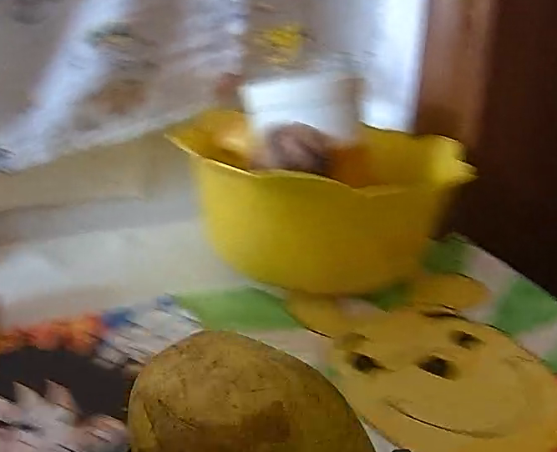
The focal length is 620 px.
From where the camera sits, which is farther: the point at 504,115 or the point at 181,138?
the point at 504,115

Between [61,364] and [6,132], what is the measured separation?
0.20m

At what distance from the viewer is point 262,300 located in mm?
422

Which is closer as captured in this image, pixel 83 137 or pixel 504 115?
pixel 83 137

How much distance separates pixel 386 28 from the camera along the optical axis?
1.884ft

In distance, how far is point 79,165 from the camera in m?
0.49

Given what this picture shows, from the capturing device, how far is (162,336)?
36.7 cm

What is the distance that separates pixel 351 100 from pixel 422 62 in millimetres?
155

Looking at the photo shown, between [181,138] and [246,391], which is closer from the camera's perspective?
[246,391]

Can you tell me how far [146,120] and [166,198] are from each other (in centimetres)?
8.5

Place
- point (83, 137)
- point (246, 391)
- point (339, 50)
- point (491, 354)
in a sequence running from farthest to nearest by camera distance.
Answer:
point (339, 50) → point (83, 137) → point (491, 354) → point (246, 391)

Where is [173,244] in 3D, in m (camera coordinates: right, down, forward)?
(-0.084, 0.014, 0.497)

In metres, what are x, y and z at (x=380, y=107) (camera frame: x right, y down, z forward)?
(0.097, -0.116, 0.590)

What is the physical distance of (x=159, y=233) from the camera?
519 millimetres

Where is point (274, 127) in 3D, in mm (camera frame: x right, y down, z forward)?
(-2, -60, 372)

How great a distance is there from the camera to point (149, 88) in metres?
0.47

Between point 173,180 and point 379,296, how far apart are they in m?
0.21

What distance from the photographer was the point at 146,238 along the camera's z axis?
20.01 inches

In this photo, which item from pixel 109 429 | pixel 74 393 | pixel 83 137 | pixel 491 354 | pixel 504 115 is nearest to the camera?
pixel 109 429

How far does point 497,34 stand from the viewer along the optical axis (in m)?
0.48

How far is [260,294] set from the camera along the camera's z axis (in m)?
0.43

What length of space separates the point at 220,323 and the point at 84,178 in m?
0.20

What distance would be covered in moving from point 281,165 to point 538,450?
0.703ft
